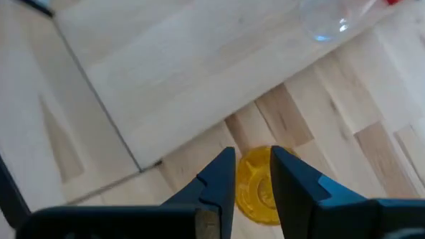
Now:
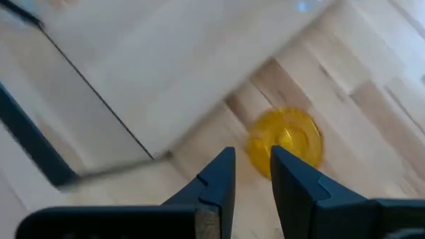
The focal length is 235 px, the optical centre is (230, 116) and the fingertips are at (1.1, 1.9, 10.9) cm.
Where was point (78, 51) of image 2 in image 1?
[83, 46]
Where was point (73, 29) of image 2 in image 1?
[80, 22]
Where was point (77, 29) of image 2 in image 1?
[84, 24]
